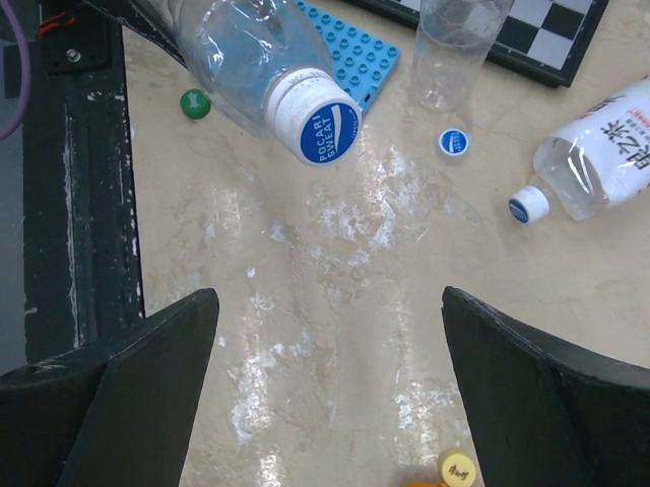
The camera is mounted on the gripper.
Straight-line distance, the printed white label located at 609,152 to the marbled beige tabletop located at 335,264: 9.9 inches.
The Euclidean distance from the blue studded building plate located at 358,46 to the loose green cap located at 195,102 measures 7.0 inches.
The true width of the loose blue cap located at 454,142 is 1.1 inches.
